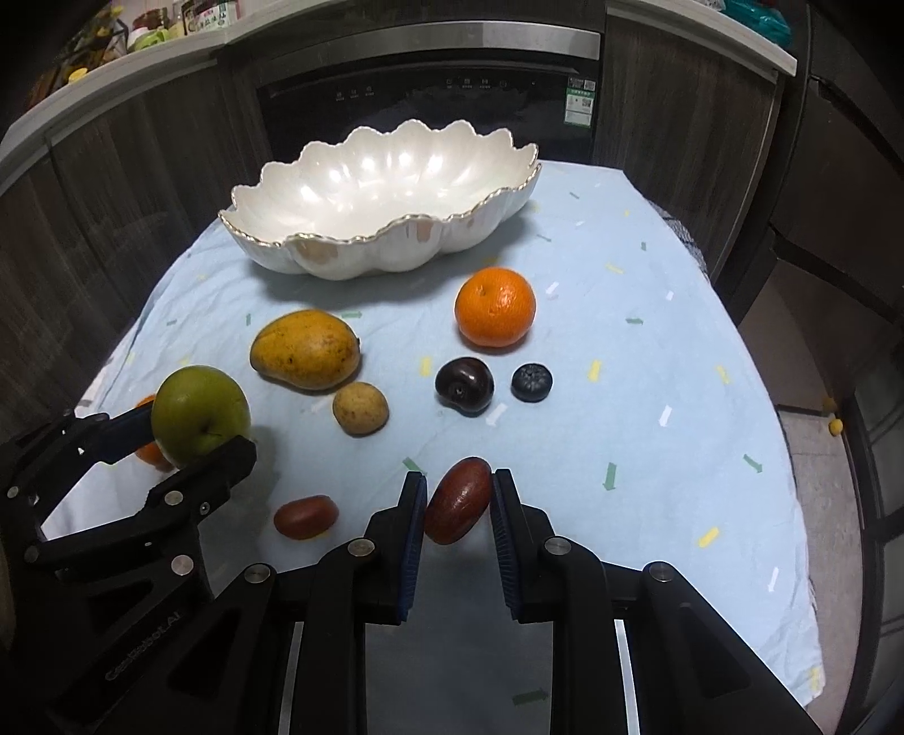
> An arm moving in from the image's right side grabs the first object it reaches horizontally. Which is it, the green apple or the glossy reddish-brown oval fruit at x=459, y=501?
The glossy reddish-brown oval fruit.
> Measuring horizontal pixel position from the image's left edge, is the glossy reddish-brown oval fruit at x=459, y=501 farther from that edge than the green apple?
Yes.
